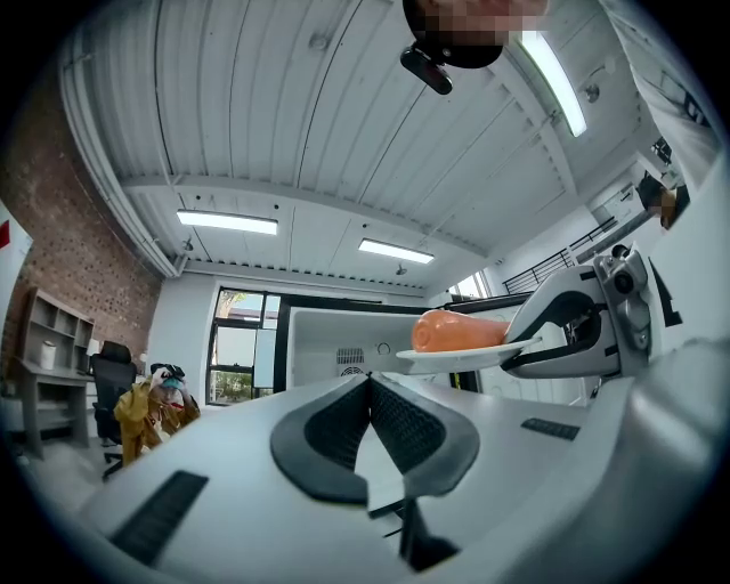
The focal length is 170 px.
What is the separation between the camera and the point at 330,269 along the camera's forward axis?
3.314 m

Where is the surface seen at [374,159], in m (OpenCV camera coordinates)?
(0.084, -1.301, 1.448)

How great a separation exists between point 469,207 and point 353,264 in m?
2.136

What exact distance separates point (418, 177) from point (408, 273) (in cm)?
226.4

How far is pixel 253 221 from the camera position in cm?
153.9

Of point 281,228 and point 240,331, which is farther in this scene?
point 240,331

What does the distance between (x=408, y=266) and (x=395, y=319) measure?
3.200m

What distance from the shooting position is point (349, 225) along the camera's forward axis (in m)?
2.267

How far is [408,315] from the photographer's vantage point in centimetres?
41.4

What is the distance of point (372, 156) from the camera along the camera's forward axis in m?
1.428

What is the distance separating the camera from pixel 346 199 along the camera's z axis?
73.28 inches

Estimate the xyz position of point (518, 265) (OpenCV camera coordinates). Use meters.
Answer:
(6.584, -1.133, 5.994)

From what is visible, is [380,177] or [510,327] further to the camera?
[380,177]

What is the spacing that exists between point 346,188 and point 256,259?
2.074 metres

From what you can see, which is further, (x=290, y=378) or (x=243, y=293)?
(x=243, y=293)

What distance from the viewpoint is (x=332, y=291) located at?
367.4cm

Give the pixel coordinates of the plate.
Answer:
[463, 357]

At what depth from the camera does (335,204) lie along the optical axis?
1.770m
